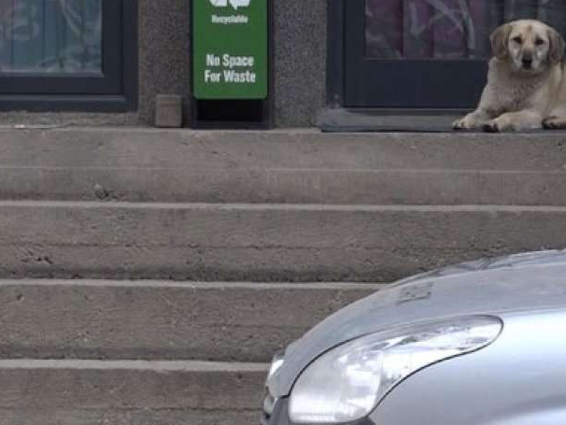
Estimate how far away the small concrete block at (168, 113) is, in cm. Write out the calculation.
Endpoints: (168, 94), (168, 127)
Actual size ≈ 19.8 cm
Size in the image = 127 - 94 = 33 px
Focal length ≈ 3130 px
Distance from the camera = focal length · actual size / size in the image = 3130 · 19.8 / 33 = 1878.0 cm
